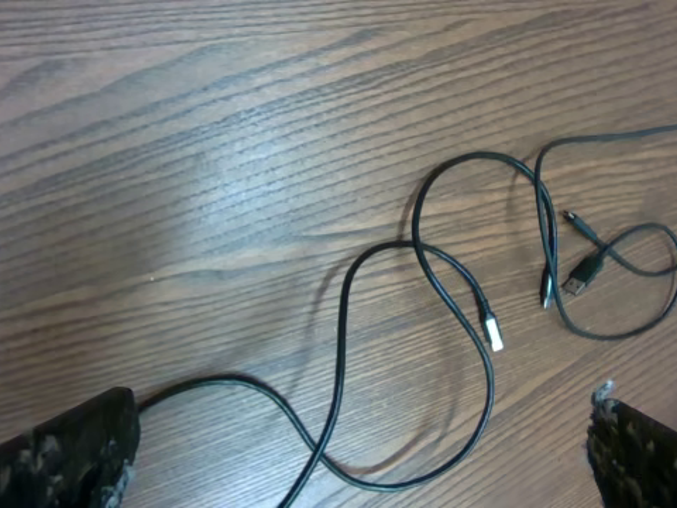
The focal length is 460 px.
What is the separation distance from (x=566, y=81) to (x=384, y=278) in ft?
0.719

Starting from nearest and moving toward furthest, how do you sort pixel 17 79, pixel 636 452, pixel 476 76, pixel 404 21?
pixel 636 452
pixel 17 79
pixel 404 21
pixel 476 76

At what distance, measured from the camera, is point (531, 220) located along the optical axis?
35.3 centimetres

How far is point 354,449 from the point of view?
32.1cm

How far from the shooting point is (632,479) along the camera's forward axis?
0.078 meters

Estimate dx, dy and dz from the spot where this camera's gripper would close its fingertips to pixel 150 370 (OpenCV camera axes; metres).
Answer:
(-0.116, 0.034, 0.181)

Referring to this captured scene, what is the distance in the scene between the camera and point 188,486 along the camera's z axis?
11.33 inches

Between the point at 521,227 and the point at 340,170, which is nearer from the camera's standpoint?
the point at 340,170

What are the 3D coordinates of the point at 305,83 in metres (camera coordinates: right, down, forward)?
(-0.020, -0.107, 0.290)

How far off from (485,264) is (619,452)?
0.886 feet

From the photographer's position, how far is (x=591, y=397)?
0.390 metres

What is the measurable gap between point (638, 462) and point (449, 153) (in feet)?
0.898

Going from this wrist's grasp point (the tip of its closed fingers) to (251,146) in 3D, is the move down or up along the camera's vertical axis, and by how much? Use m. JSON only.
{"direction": "up", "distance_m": 0.099}

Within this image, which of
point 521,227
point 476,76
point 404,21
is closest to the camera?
point 404,21

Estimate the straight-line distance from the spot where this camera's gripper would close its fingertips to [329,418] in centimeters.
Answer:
22.8

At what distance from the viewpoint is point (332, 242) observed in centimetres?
30.3

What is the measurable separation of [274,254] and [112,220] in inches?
3.63

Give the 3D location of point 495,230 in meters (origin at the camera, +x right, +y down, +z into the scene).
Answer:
(0.121, -0.018, 0.343)

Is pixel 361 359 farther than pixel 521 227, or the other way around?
pixel 521 227

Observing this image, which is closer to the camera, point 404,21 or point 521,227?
point 404,21

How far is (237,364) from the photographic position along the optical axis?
0.291 meters

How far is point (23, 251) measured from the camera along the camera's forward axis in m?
0.252

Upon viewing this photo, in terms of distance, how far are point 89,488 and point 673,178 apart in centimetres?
48.8

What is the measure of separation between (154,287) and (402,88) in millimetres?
203

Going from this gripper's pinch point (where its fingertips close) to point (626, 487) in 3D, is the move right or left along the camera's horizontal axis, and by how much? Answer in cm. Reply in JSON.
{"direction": "right", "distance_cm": 4.7}

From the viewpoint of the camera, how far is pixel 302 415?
0.307 metres

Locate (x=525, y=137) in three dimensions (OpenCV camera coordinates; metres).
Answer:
(0.145, -0.090, 0.345)
